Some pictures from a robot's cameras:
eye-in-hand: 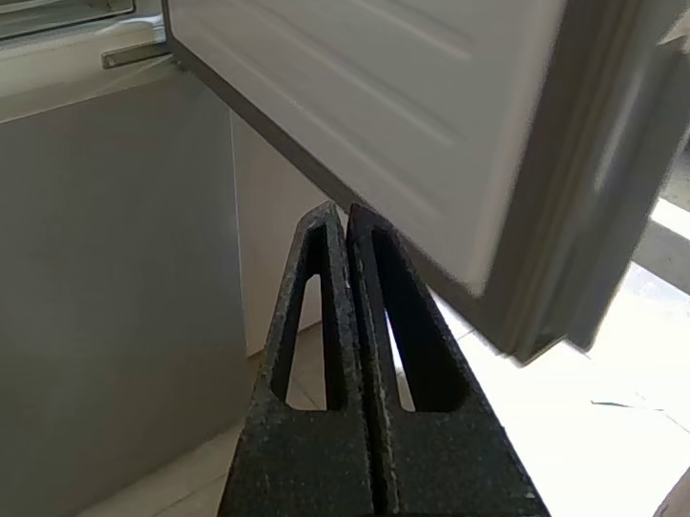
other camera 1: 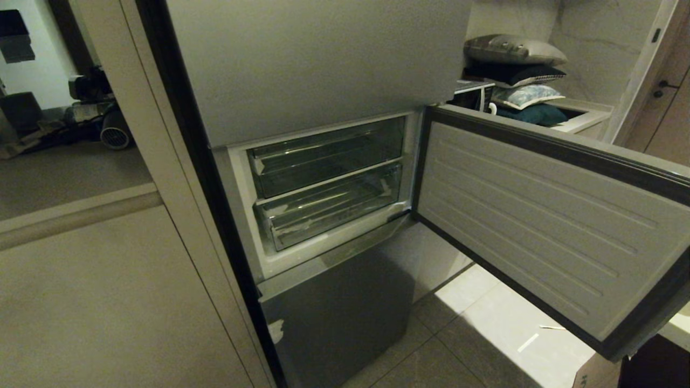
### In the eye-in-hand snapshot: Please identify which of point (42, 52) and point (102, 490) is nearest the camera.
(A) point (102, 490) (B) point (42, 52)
B

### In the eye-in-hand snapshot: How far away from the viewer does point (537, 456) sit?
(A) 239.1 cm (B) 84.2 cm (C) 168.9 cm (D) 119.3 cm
D

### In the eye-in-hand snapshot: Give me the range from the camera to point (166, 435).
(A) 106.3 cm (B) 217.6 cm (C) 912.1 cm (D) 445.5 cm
A

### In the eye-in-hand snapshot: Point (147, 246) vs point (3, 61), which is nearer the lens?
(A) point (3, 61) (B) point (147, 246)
A

